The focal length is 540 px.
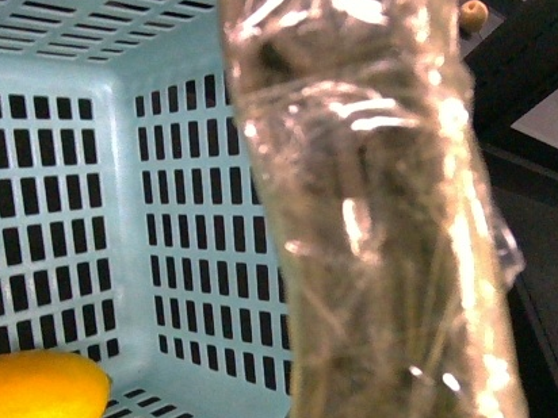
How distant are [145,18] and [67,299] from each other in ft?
0.56

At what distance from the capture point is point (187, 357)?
33.5cm

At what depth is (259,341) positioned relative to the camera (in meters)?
0.31

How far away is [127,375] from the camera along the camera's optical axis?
350 mm

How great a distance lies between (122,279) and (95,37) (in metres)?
0.15

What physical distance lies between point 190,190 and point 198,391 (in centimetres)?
12.8

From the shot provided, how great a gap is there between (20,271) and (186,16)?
16.8 cm

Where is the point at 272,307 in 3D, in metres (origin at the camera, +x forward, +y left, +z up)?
(0.294, 0.003, -0.055)

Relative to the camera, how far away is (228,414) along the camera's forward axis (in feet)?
1.01

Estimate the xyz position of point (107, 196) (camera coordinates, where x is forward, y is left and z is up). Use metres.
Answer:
(0.346, 0.108, 0.007)

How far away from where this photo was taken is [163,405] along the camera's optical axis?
32.8 centimetres

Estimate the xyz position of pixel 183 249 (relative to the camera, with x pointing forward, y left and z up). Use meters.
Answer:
(0.323, 0.057, -0.025)

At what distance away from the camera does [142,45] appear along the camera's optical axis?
304 millimetres

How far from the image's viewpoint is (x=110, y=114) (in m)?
0.34

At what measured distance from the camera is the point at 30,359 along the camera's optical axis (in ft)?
0.94

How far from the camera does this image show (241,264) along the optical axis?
0.34 metres

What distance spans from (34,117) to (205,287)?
5.59 inches

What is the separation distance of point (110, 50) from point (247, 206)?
0.389 feet
